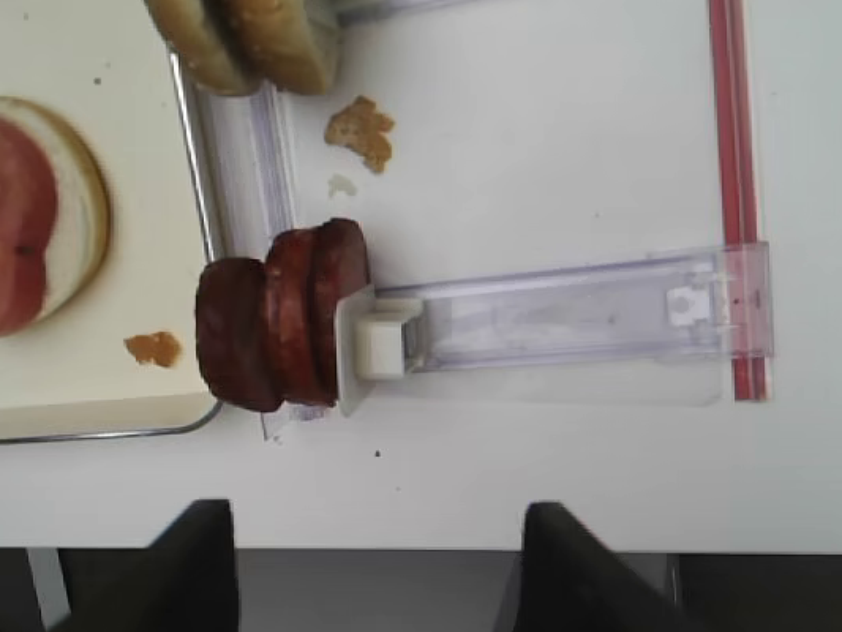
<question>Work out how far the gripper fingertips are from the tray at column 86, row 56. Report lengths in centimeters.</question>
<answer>26.9 centimeters</answer>
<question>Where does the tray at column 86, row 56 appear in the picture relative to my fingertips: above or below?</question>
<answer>above</answer>
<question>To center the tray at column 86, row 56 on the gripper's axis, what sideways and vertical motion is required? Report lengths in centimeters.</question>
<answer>left 11.5 centimeters, then up 6.9 centimeters</answer>
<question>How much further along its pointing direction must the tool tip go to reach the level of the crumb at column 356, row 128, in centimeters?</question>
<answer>19.7 centimeters</answer>
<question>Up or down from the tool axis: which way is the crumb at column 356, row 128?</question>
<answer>up</answer>
